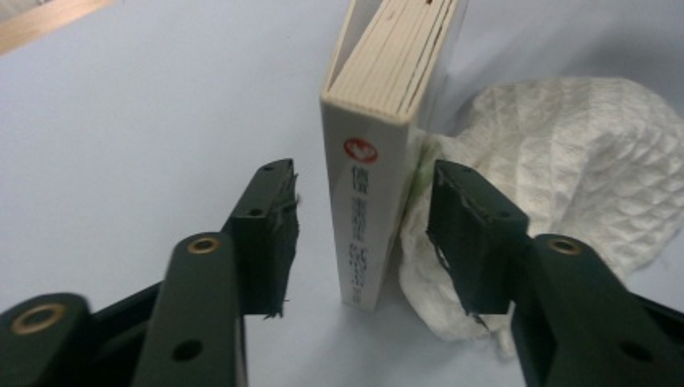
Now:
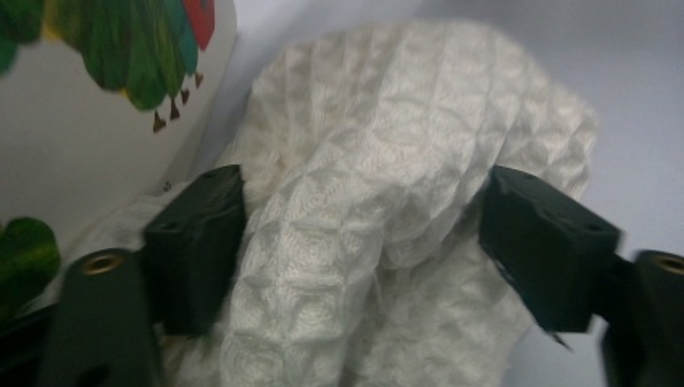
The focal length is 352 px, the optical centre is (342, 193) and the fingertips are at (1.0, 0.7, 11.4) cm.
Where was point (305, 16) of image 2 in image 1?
[491, 68]
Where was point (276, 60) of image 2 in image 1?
[489, 91]
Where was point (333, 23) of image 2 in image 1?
[512, 73]
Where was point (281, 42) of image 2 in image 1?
[476, 83]
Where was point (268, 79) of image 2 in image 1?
[481, 102]
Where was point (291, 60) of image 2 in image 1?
[497, 92]
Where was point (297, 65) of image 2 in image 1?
[502, 95]
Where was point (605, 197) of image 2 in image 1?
out of view
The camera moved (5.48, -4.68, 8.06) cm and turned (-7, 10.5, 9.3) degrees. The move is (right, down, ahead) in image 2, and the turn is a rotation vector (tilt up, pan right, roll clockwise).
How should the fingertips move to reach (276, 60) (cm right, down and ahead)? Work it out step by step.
Match in image 1: (489, 91)
Lens distortion: small
Without the rotation = (489, 91) rotated by (7, -10.5, -9.3) degrees = (402, 32)
Disparity in x = 402 - 276 = 126 px
Pixels from centre = 402 - 342 = 60 px
Depth = (focal length * move right - pixels from centre * move ahead) / disparity = (352 * 5.48 - 60 * 8.06) / 126 = (1928.96 - 483.6) / 126 = 1445.36 / 126 = 11.5 cm
Right of the camera = (x - centre x) * depth / focal length = (276 - 342) * 11.5 / 352 = -2.2 cm
Down from the camera = (y - centre y) * depth / focal length = (60 - 193) * 11.5 / 352 = -4.3 cm
Offset = (right, down, depth) - fingertips = (-2.2, -4.3, 11.5) - (1.0, 0.7, 11.4) = (-3.2, -5.0, 0.1) cm
Between the fingers? no
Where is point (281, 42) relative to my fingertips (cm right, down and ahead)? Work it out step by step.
Match in image 1: (476, 83)
Lens distortion: small
Without the rotation = (476, 83) rotated by (7, -10.5, -9.3) degrees = (388, 25)
Disparity in x = 388 - 281 = 107 px
Pixels from centre = 388 - 342 = 46 px
Depth = (focal length * move right - pixels from centre * move ahead) / disparity = (352 * 5.48 - 46 * 8.06) / 107 = (1928.96 - 370.76) / 107 = 1558.2 / 107 = 14.6 cm
Right of the camera = (x - centre x) * depth / focal length = (281 - 342) * 14.6 / 352 = -2.5 cm
Down from the camera = (y - centre y) * depth / focal length = (42 - 193) * 14.6 / 352 = -6.3 cm
Offset = (right, down, depth) - fingertips = (-2.5, -6.3, 14.6) - (1.0, 0.7, 11.4) = (-3.5, -7.0, 3.2) cm
Between the fingers? no
